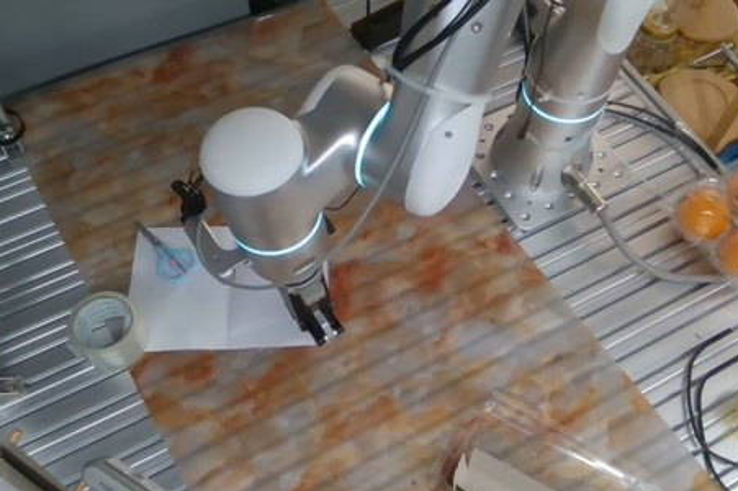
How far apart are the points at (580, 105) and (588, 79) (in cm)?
5.1
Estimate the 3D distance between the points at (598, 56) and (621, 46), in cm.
3.2
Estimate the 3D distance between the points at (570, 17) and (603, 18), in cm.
5.2
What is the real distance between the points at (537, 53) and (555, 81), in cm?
4.6
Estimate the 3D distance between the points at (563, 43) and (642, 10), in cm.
10.2
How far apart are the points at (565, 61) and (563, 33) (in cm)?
3.8
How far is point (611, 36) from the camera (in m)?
0.936
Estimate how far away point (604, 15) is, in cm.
90.0
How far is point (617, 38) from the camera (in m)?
0.944
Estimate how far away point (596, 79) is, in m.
1.011
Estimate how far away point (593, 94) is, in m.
1.038
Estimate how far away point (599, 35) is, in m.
0.936
